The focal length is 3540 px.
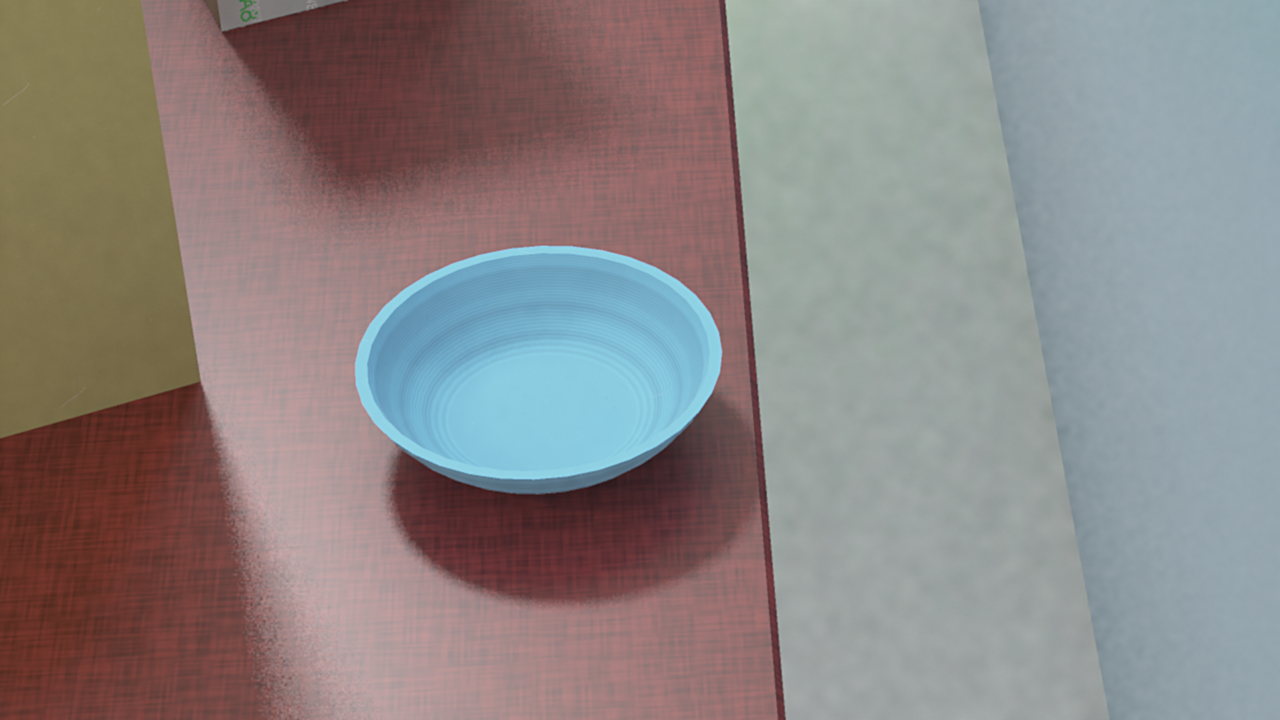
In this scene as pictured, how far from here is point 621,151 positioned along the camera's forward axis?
0.997 meters

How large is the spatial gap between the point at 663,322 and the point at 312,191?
12.9cm

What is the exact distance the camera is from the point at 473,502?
0.885 metres

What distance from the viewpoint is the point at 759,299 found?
81.17 inches

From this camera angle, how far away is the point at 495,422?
0.902 metres

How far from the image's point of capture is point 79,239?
88.5 centimetres

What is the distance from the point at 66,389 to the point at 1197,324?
63.9 centimetres

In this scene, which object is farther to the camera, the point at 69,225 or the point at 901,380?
the point at 901,380

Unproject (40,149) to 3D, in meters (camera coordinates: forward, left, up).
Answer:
(0.865, 0.146, 0.051)

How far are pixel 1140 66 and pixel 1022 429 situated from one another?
43.9 cm

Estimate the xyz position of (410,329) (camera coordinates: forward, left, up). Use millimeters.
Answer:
(912, 59, 8)

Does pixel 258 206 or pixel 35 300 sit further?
pixel 258 206

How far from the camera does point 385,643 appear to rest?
2.778 ft

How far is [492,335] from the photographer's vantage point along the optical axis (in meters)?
0.923

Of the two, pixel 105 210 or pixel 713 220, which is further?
pixel 713 220

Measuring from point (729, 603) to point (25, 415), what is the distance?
194 millimetres

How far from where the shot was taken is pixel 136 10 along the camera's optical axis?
33.54 inches
